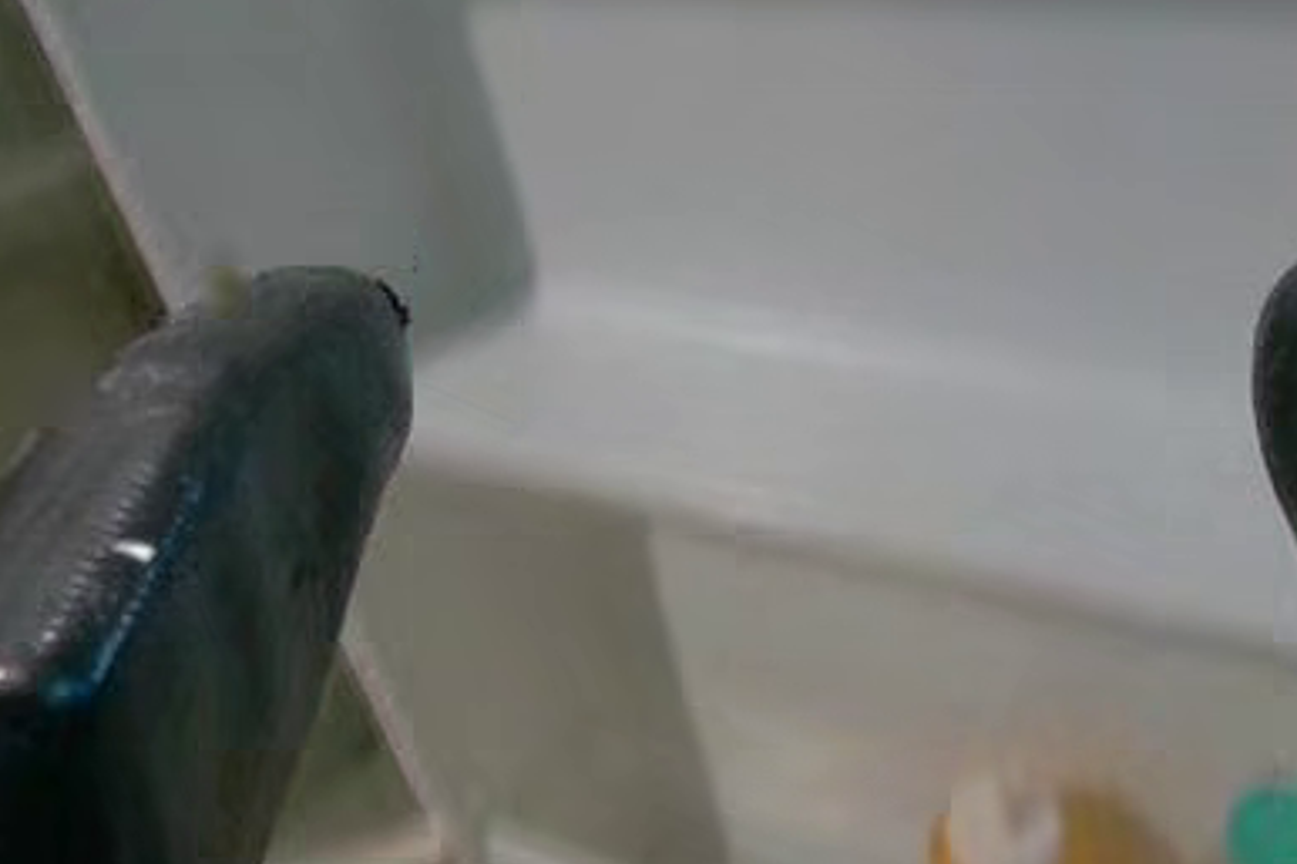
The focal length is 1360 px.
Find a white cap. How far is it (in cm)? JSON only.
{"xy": [999, 818], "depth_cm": 46.7}
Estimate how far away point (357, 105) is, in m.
0.405
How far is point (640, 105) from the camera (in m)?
0.363
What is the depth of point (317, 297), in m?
0.092
